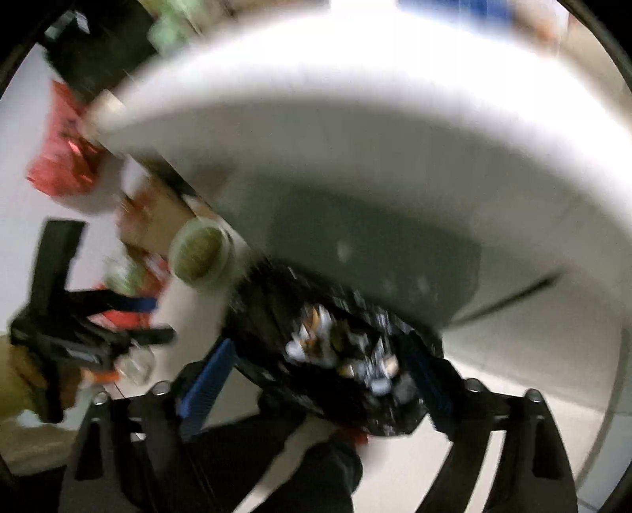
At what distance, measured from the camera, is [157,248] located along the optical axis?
89.7 centimetres

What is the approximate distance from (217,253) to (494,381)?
45.19 inches

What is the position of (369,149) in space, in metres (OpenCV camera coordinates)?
(0.017, -0.042, 0.074)

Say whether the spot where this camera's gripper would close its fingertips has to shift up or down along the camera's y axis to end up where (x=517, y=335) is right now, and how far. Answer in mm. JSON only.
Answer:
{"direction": "down", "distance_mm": 38}

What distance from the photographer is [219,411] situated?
0.773 m

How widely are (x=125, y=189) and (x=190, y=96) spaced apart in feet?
4.132

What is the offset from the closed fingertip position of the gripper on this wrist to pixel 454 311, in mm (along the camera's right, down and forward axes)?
(159, 8, 123)

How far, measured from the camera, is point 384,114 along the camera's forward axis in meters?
0.057

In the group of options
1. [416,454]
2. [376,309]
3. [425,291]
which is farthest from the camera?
[416,454]

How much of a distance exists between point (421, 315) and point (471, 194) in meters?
0.310

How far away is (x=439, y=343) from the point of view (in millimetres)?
390

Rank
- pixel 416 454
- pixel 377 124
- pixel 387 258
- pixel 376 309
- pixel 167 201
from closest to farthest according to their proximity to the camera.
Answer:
pixel 377 124
pixel 387 258
pixel 376 309
pixel 416 454
pixel 167 201

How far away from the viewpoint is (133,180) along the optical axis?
895 mm

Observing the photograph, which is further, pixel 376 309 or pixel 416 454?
pixel 416 454

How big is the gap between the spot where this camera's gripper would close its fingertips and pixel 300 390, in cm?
31.6

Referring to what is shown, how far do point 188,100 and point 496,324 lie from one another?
33.2 cm

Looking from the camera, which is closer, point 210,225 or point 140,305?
point 140,305

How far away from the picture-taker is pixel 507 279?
5.21 inches

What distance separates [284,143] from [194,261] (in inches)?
40.16

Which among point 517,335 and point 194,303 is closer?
point 517,335

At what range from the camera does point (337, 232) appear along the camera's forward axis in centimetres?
20.9

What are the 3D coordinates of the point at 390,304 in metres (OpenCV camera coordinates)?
(0.115, 0.050, 0.378)

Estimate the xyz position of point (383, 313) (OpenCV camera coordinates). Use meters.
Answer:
(0.108, 0.067, 0.389)

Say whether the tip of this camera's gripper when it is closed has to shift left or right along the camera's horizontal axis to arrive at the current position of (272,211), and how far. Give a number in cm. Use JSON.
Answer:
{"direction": "left", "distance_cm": 4.7}

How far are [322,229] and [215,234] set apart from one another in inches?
34.23

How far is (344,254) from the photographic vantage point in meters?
0.257

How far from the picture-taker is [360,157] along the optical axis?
8.0 centimetres
